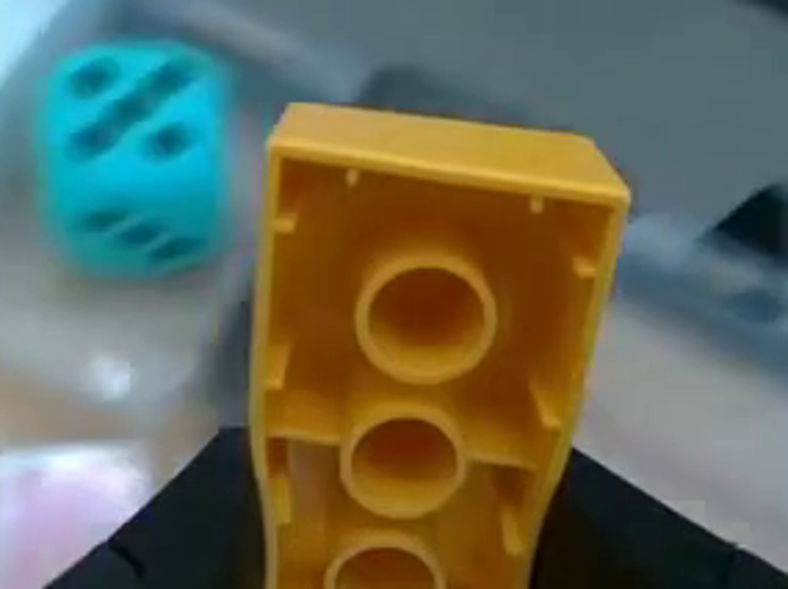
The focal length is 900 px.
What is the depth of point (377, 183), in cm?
8.7
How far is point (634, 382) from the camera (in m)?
0.469
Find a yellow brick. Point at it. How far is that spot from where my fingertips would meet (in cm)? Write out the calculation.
Where the fingertips would meet: pixel (392, 468), depth ~ 10.9 cm
Yellow brick: pixel (424, 380), depth ~ 8.9 cm
Forward = object depth - fingertip depth = 8.9 - 10.9 = -2.0 cm
Right of the fingertips ~ 0.1 cm
Down from the fingertips ~ -1.2 cm
Distance = sqrt(forward**2 + right**2 + down**2) = sqrt((-2.0)**2 + 0.1**2 + (-1.2)**2) = 2.3 cm
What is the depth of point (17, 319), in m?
0.434
